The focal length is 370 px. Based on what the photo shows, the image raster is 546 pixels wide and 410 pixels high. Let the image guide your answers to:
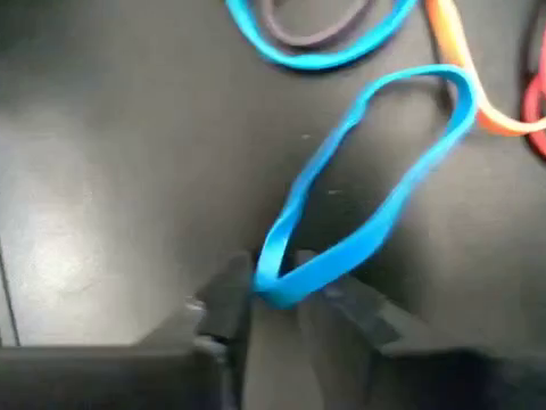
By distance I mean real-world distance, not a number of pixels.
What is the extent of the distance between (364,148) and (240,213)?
0.039 m

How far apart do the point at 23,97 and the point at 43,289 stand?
6.7 cm

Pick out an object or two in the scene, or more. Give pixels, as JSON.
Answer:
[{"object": "blue band", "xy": [361, 195]}]

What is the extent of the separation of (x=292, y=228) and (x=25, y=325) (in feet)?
0.338

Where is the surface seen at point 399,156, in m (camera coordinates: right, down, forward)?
(0.034, -0.013, 0.101)

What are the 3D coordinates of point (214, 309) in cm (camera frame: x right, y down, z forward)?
(-1.1, 1.9, 6.8)

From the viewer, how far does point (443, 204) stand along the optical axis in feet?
0.328

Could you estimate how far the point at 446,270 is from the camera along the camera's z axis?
0.332ft

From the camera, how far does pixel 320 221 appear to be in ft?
0.346

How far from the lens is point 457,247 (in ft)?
0.329

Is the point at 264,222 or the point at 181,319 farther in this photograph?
the point at 264,222

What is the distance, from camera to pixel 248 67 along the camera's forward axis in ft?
0.347

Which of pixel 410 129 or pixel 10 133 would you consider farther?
pixel 10 133

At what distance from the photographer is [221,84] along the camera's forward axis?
4.23 inches

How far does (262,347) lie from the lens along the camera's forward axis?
11.1cm

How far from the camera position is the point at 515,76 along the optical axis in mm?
95

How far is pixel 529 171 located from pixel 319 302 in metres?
0.062

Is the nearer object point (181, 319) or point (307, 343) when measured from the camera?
point (181, 319)
